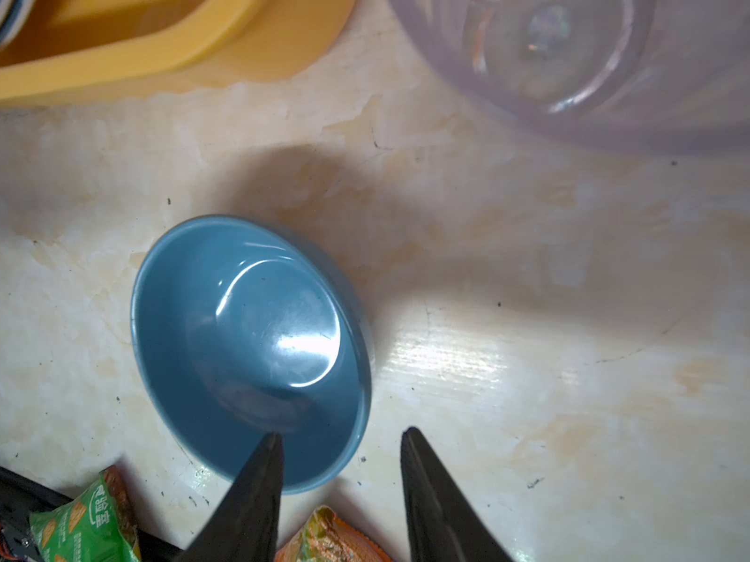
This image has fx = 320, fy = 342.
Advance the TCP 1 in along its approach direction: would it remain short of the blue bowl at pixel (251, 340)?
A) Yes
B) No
A) Yes
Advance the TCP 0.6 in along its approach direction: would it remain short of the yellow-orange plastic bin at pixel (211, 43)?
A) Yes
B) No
A) Yes
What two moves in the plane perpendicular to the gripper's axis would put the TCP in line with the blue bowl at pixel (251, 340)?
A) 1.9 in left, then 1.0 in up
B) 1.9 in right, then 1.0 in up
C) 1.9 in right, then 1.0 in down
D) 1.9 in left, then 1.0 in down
D) 1.9 in left, then 1.0 in down
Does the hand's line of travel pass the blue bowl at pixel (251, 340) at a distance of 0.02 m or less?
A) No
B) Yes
A) No
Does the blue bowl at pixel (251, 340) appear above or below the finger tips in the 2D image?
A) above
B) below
A) above
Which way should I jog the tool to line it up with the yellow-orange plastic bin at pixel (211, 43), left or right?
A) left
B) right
A) left
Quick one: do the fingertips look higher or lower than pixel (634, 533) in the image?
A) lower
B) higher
B) higher
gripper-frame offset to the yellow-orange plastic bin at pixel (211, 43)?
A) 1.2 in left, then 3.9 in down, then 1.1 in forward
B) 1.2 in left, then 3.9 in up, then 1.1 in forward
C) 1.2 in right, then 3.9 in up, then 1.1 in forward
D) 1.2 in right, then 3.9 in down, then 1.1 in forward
B) 1.2 in left, then 3.9 in up, then 1.1 in forward
